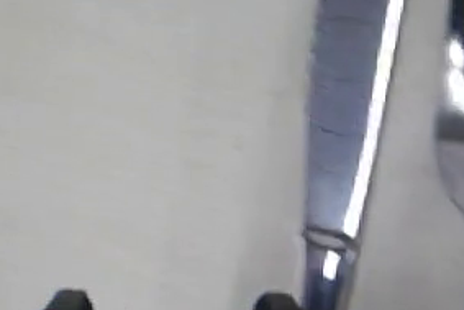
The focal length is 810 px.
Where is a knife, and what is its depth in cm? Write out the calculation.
Position in the image: (361, 31)
Endpoints: (311, 48), (394, 62)
Size in the image = √((394 - 311)² + (62 - 48)²) = 84 px
True size ≈ 1.7 cm
Depth = focal length · true size / size in the image = 810 · 1.7 / 84 = 16.4 cm
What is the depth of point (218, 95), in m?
0.182
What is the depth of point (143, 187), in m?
0.190
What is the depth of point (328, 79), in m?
0.171
